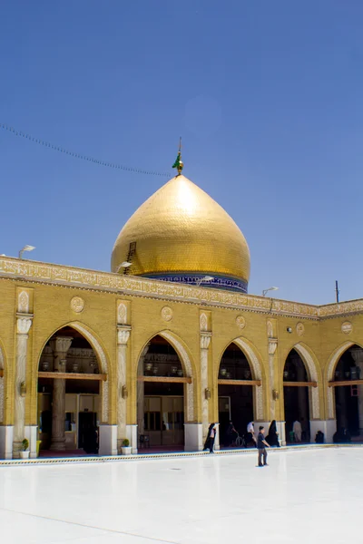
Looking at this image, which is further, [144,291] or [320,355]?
[320,355]

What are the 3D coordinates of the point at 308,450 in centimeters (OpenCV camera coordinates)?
(416, 586, 2323)

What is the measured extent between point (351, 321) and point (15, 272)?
44.0 ft

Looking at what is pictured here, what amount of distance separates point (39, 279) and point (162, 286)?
456 cm

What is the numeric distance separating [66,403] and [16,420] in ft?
17.8

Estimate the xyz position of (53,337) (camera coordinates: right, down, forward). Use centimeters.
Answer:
(-420, 217, 2331)

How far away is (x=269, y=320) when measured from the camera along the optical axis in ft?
85.4

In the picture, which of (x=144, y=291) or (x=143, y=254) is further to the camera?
(x=143, y=254)

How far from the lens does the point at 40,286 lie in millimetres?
19578

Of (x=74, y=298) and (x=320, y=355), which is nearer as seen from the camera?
(x=74, y=298)

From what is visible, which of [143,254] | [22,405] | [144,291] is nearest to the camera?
[22,405]

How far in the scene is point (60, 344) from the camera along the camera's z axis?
23141mm

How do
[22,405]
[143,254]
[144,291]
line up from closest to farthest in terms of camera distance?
[22,405], [144,291], [143,254]

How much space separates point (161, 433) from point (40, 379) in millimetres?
5321

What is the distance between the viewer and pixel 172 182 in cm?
2928

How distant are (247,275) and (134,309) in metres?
8.47

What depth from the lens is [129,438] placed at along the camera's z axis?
20938 mm

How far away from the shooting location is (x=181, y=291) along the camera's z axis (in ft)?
75.9

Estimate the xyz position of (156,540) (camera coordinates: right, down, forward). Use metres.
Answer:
(-0.24, 2.62, 6.89)

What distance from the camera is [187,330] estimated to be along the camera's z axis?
23094 millimetres

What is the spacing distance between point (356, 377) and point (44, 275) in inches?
585

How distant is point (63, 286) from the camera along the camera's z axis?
2011 cm

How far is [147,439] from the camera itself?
81.2 ft
